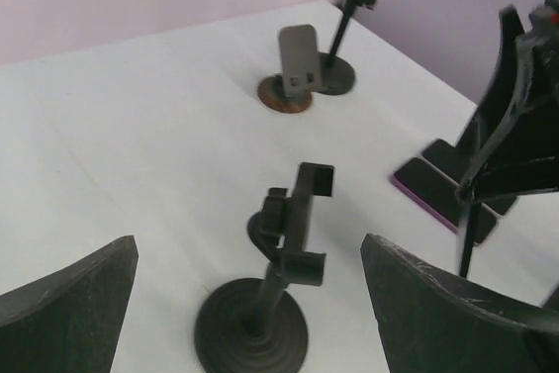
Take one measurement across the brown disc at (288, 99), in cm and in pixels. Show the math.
Actual size ≈ 8.6 cm
Opposite edges: (258, 86), (306, 108)
Size in pixels = √((306 - 258)² + (108 - 86)²) = 53 px
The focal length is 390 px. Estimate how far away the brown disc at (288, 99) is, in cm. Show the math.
Depth = focal length · actual size / size in pixels = 390 · 8.6 / 53 = 63.3 cm
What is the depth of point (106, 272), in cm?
11.8
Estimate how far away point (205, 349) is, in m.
0.359
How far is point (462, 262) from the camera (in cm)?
32.2
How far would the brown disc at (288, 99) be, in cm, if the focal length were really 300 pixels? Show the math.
Depth = focal length · actual size / size in pixels = 300 · 8.6 / 53 = 48.7 cm
